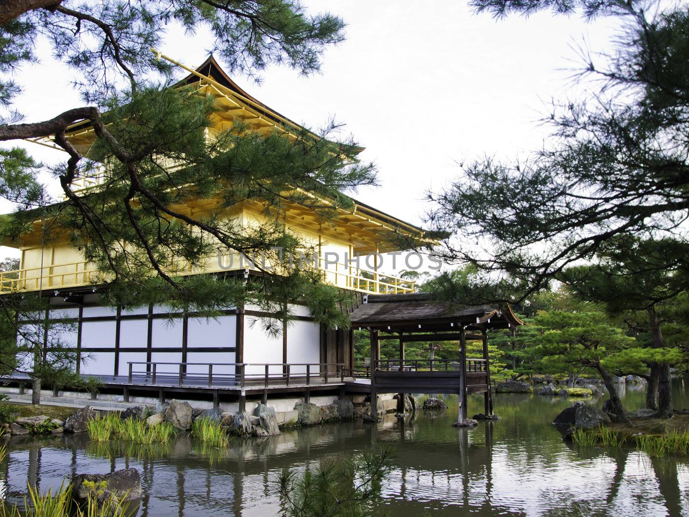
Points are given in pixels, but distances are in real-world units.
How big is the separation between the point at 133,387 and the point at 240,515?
9203mm

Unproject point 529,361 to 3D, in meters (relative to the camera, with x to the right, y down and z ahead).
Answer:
(9.64, 5.36, 30.66)

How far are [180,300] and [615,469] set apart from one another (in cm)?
707

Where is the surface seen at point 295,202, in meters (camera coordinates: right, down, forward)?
(-0.44, -0.50, 5.16)

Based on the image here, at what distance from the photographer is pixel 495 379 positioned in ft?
79.0

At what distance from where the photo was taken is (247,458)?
31.5ft

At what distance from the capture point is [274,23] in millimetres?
5581

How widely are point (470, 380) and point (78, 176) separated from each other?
11551 mm

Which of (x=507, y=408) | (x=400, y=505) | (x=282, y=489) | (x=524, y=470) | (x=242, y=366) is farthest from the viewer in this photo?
(x=507, y=408)

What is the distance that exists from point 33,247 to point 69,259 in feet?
6.04

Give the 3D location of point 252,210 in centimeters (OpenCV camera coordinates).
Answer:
(-222, -116, 1400)

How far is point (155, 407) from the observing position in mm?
13010

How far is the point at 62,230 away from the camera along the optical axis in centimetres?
618

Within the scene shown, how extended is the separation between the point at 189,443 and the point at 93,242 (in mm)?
6311

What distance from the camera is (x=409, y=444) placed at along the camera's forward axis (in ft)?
37.8

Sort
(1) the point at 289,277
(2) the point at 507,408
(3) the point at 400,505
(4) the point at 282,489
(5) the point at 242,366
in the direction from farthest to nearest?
(2) the point at 507,408
(5) the point at 242,366
(3) the point at 400,505
(1) the point at 289,277
(4) the point at 282,489

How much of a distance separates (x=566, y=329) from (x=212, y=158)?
11374 millimetres

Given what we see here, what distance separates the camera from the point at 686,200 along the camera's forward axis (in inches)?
137

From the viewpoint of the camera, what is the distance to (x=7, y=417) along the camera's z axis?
11670 millimetres

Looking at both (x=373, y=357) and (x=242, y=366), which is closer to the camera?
(x=242, y=366)

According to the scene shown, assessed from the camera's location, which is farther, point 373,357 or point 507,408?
point 507,408

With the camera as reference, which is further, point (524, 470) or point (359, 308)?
point (359, 308)

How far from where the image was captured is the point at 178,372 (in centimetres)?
1457
